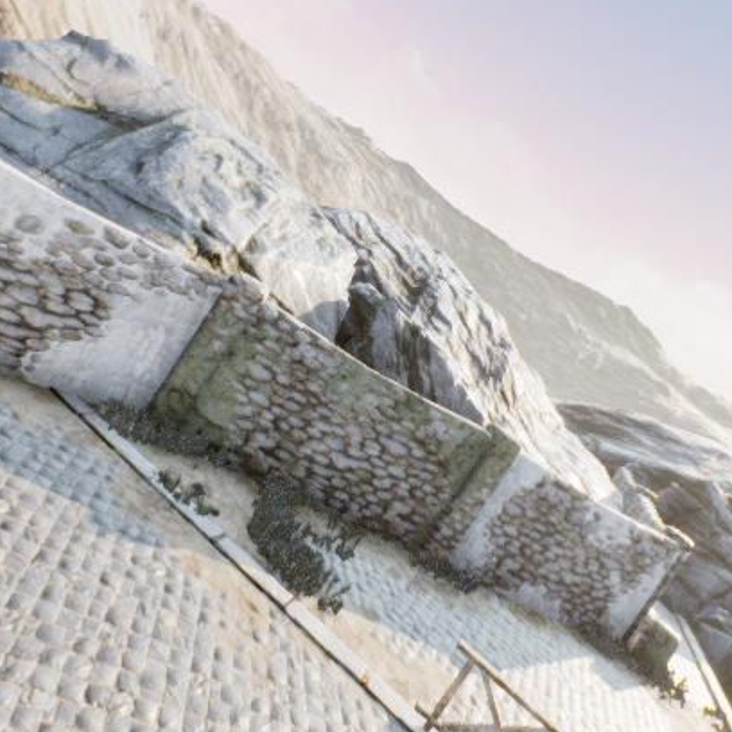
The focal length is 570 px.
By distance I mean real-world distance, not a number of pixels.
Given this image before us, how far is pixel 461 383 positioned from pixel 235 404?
6265mm

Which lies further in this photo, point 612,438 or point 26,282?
point 612,438

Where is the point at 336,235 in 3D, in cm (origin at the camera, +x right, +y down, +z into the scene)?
(-79, -375, 1603)

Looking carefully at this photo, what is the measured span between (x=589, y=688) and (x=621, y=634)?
3235 millimetres

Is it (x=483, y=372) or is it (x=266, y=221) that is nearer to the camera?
(x=266, y=221)

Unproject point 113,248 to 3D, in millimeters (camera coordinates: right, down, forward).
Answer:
(-4094, -1989, 9596)

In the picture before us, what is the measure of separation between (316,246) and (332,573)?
25.5 ft

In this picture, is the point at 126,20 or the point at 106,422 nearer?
the point at 106,422

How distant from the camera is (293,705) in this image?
7333 millimetres

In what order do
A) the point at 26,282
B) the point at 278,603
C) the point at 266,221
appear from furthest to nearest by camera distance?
1. the point at 266,221
2. the point at 26,282
3. the point at 278,603

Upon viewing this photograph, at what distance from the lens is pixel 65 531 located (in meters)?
7.64

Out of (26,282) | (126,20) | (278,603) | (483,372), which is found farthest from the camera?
(126,20)

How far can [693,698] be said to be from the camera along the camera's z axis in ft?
49.1

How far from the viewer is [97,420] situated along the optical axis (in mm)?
10123

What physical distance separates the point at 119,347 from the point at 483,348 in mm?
13930

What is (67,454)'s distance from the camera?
353 inches

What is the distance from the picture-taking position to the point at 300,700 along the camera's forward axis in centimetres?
747

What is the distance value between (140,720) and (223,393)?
576cm

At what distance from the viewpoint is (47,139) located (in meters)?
11.1

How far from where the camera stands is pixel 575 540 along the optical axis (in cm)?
1365

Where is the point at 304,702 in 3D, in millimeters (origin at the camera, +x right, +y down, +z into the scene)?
(-685, 3923, 7476)

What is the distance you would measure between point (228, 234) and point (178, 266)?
1.98 m

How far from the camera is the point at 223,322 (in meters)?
10.6
